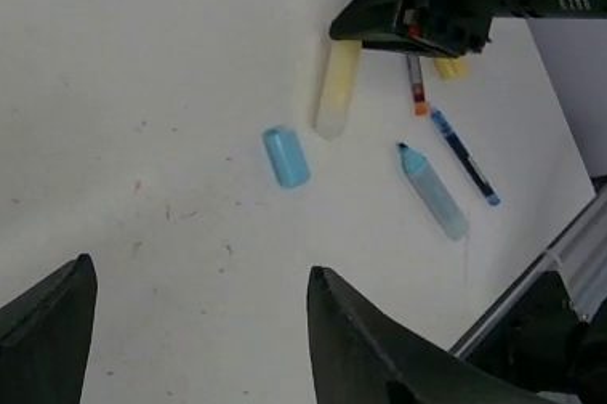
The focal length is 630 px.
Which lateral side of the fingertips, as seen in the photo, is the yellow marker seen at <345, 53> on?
right
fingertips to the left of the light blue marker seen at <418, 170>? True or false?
true
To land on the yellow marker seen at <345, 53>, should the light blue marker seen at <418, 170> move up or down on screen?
up
